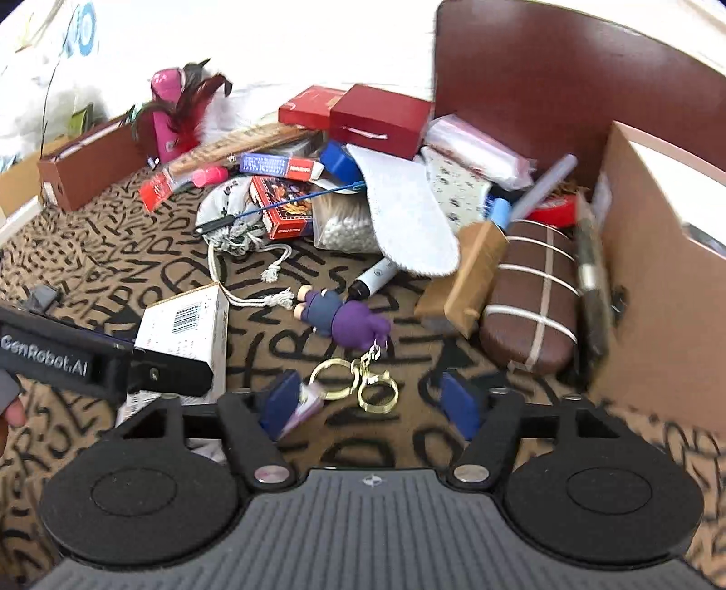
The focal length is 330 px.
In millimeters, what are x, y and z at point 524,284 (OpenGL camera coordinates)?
(98, 6, -206)

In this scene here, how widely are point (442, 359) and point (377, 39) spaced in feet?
1.322

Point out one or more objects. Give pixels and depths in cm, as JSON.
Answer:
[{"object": "tan box", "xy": [657, 268], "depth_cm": 12.5}, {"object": "brown case", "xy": [531, 299], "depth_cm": 19.6}, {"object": "dark pen", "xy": [592, 282], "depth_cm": 19.1}]

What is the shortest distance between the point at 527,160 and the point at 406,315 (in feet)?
0.813

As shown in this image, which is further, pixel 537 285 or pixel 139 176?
pixel 139 176

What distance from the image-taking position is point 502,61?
0.975ft

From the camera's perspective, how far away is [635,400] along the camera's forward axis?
0.521ft

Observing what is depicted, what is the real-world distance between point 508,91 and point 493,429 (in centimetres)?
37.9

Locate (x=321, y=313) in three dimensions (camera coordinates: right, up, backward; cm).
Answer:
(-3.3, -1.3, -22.1)

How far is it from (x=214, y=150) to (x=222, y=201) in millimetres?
81

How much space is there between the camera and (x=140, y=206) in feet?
1.316

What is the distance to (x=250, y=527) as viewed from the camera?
0.042 meters

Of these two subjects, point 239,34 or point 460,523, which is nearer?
point 460,523

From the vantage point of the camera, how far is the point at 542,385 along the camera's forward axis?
0.186 metres

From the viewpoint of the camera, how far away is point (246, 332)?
22.7 cm

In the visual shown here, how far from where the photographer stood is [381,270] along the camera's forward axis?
253mm

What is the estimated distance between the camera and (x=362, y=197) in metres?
0.278

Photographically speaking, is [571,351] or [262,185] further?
[262,185]
